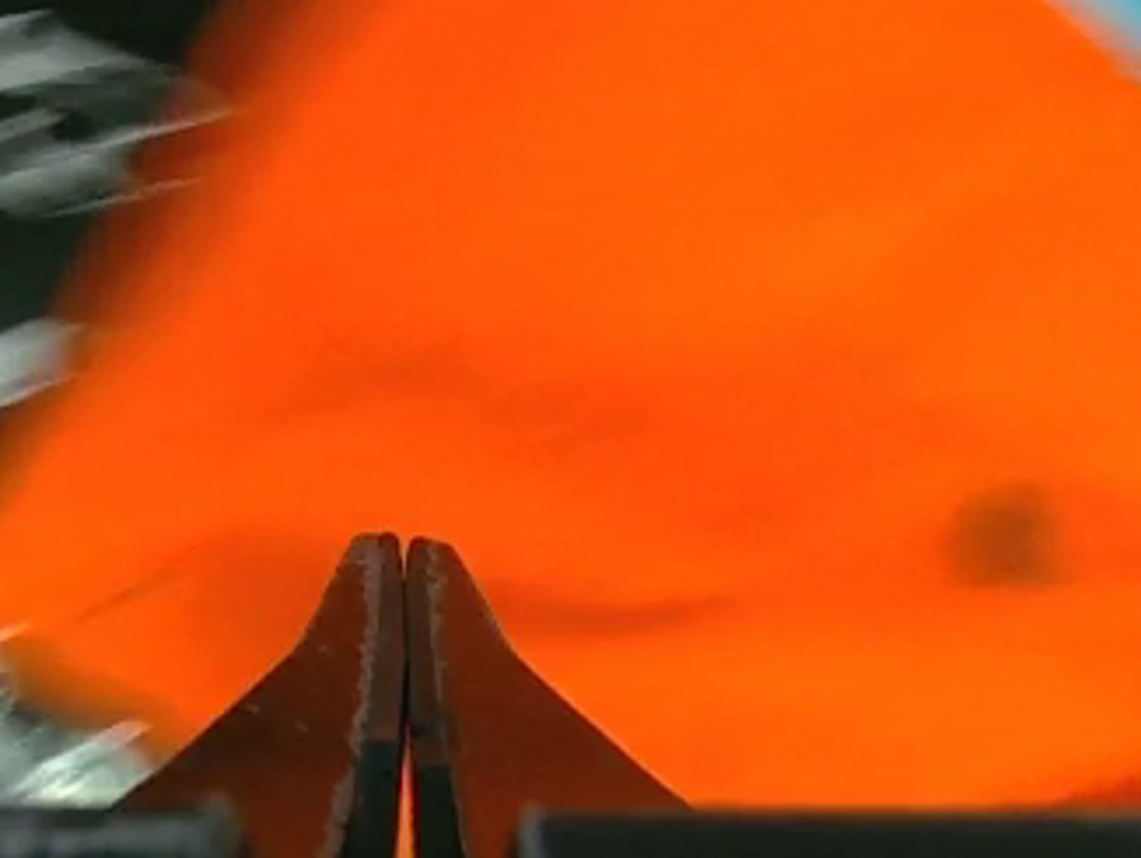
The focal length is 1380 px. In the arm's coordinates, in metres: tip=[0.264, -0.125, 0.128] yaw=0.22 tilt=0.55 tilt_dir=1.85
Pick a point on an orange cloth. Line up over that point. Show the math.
Orange cloth: at (680, 236)
Going straight down, the gripper lands at: (427, 338)
Error right in the image ≈ 0.043 m
Error up in the image ≈ 0.017 m
Image right, in the arm's axes = (cos(yaw), sin(yaw)) = (cos(0.22), sin(0.22)) = (0.976, 0.218)
Image up, in the arm's axes = (-sin(yaw), cos(yaw)) = (-0.218, 0.976)
Move = error right × image right + error up × image up = 0.043 × (0.976, 0.218) + 0.017 × (-0.218, 0.976) = (0.038, 0.026) m
Target = tip + move = (0.264, -0.125) + (0.038, 0.026) = (0.302, -0.099) m
Length of the move = √(0.038² + 0.026²) = 0.046 m
Lined up before moving (within 0.02 m)? 0.046 ≥ 0.02, so no
